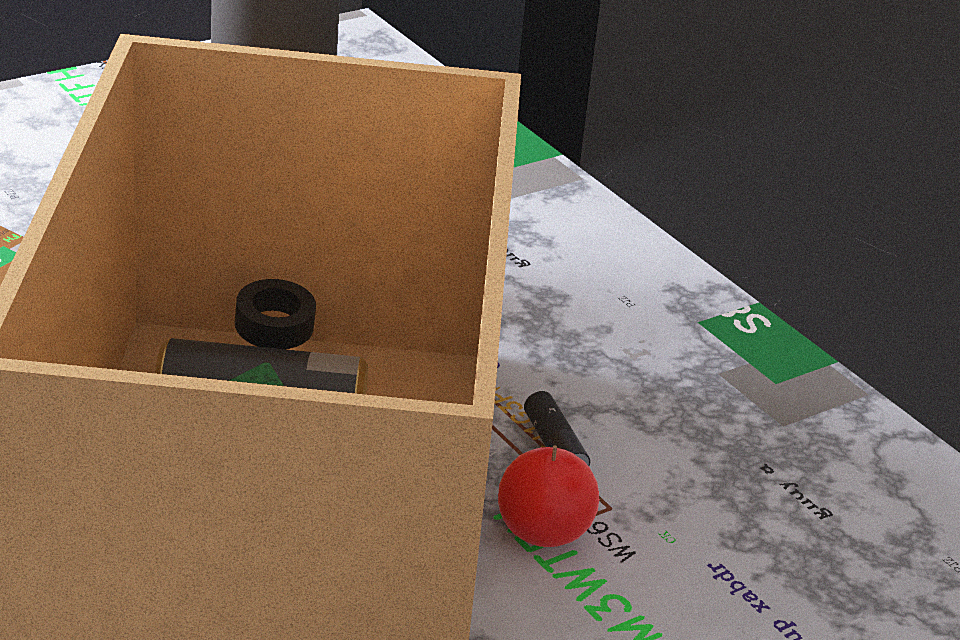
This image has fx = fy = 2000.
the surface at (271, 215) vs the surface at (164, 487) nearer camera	The surface at (164, 487).
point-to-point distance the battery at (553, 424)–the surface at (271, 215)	237 millimetres.
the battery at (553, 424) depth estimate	1318 millimetres.
